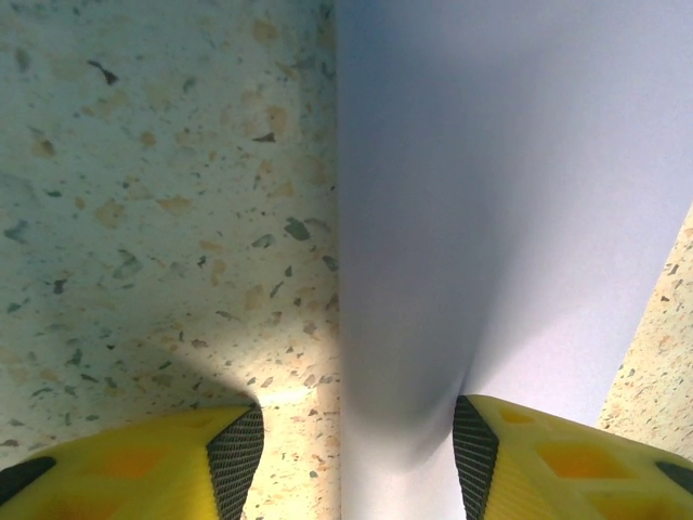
(1) I need the approach-axis distance from the fingertips to the paper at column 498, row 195. Answer in centimetres.
Solution: 0.9cm
(2) Tell me if the tool tip is pointed at the paper with no more than 4cm of miss.
1) No 2) Yes
Solution: 1
